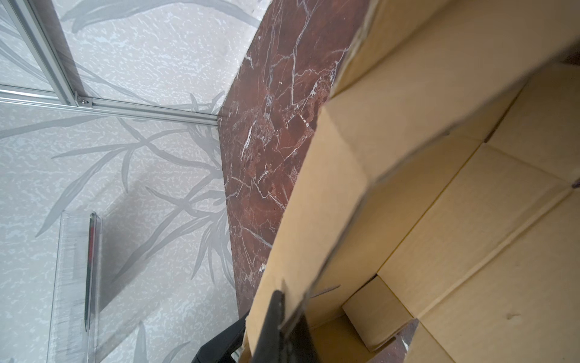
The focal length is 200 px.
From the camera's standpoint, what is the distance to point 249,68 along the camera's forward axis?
0.480 meters

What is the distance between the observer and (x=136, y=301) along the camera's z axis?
56.2cm

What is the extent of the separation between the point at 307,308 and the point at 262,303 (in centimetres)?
8.5

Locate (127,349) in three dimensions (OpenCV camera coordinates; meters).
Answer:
(-0.404, 0.406, 0.531)

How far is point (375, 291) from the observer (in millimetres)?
211

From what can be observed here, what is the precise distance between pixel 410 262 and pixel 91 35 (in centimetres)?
68.3

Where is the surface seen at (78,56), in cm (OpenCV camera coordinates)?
(-46.9, -27.4, 47.1)

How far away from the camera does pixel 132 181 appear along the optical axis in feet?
2.038

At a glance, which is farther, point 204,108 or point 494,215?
point 204,108

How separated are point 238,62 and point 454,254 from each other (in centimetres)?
60.2

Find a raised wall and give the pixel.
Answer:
(329, 188)

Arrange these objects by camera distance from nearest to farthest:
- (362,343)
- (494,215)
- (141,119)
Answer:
(494,215)
(362,343)
(141,119)

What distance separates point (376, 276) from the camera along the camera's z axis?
0.714ft

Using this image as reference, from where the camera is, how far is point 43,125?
1.791 feet

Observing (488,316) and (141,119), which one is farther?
(141,119)

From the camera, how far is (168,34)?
1.517 feet

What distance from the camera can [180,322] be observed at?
602 mm

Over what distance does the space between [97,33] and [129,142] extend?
285 millimetres
